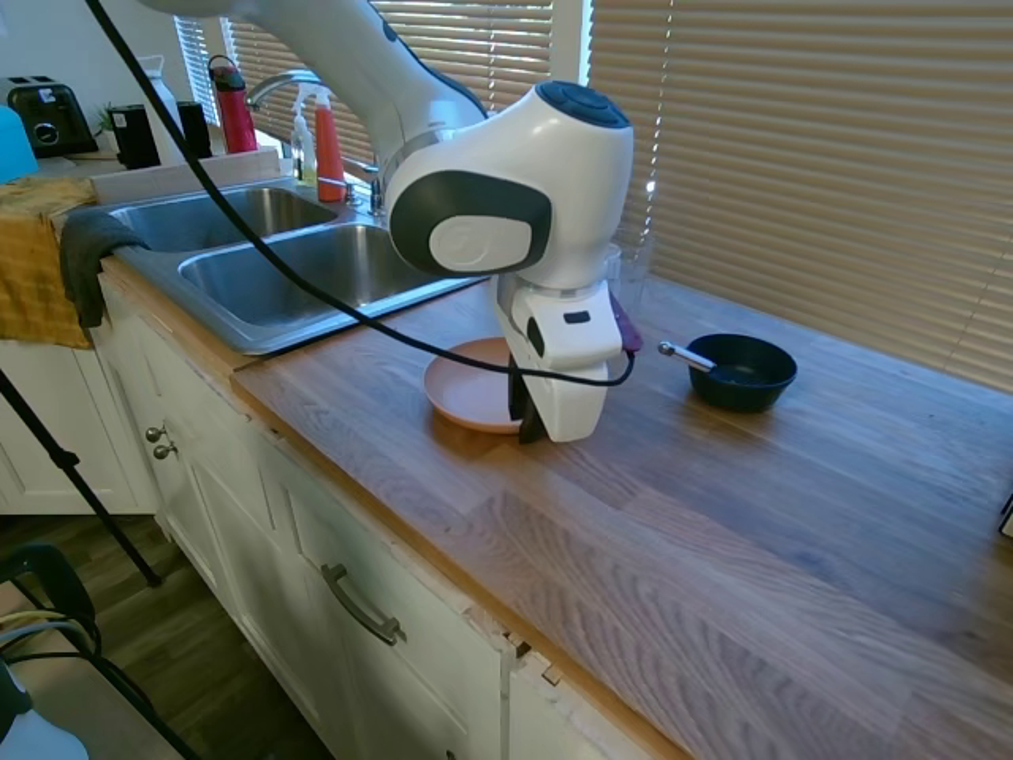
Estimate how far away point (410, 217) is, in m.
0.406
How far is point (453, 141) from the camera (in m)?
0.410
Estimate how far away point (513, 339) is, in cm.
58.8
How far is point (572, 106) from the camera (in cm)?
39.7
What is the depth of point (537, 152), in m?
0.404
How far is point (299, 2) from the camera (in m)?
0.391
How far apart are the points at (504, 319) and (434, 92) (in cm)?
21.8
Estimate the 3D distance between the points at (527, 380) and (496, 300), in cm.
11.0
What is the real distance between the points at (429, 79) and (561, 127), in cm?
13.4
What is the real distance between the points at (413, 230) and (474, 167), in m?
0.056
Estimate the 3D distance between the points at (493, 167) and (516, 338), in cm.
20.1
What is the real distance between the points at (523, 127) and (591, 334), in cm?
15.8
